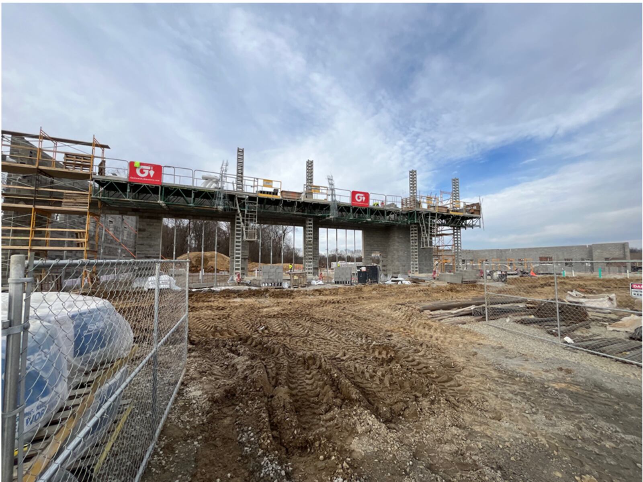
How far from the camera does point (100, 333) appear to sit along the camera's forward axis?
11.9 feet

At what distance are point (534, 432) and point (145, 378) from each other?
5803mm

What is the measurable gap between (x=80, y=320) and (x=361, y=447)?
356 centimetres

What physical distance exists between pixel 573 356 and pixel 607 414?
264cm

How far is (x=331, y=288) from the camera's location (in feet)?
61.0

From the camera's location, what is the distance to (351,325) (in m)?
8.85

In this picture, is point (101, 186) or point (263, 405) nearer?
point (263, 405)

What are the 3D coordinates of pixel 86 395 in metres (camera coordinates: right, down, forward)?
(-2.61, 1.72, 3.24)

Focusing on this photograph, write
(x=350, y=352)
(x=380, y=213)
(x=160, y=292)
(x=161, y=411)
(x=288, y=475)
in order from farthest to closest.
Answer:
(x=380, y=213) > (x=160, y=292) > (x=350, y=352) > (x=161, y=411) > (x=288, y=475)

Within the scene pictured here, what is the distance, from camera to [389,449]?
3.40m

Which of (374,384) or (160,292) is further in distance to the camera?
(160,292)

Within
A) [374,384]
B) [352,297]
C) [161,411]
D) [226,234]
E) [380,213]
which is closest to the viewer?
[161,411]

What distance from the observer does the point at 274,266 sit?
1958 centimetres

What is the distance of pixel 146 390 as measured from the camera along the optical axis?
14.6 feet

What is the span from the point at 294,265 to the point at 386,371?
25319 mm

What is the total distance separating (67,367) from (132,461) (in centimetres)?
118

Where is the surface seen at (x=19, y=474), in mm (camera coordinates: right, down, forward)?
(-1721, 1332, 1661)

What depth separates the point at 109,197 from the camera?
18.5m

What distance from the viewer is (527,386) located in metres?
4.95

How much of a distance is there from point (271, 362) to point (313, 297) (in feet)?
30.6

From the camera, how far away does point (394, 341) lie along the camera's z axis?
23.8ft

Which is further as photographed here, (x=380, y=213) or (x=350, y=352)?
(x=380, y=213)

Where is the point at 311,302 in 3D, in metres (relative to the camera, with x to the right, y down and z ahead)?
(-0.47, 2.81, 13.29)
